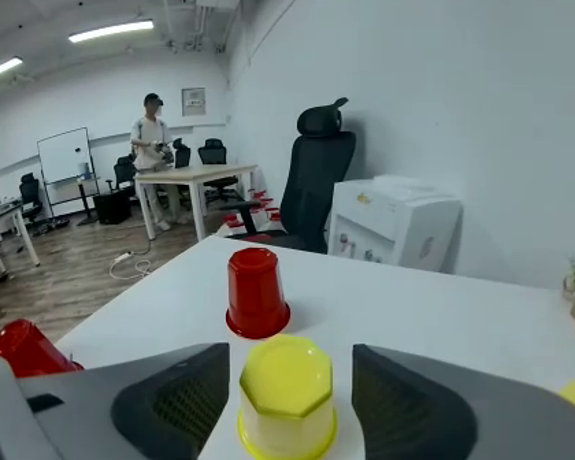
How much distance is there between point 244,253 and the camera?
20.6 cm

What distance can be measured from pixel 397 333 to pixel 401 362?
16.4 cm

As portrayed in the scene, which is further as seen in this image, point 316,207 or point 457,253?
point 316,207

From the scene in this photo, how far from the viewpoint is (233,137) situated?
12.101ft

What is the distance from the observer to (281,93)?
162.0 cm

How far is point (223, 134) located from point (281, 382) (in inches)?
189.49

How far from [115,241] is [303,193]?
2.533 m

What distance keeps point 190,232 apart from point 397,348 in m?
2.667

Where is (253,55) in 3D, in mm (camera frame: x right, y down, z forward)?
(-413, -2145, 2130)

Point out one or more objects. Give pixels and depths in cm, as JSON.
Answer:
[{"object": "upturned yellow cup", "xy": [286, 403], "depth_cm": 7.2}]

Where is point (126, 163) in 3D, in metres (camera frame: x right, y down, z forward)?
(-3.113, -1.328, 3.382)

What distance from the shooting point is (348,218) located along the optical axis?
24.57 inches

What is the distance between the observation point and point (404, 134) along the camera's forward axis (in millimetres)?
691

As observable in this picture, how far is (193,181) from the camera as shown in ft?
5.400

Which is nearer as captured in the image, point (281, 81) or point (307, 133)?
point (307, 133)

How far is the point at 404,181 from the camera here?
59.3cm

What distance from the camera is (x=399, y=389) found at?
2.20 inches

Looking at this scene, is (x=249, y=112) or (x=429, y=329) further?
(x=249, y=112)
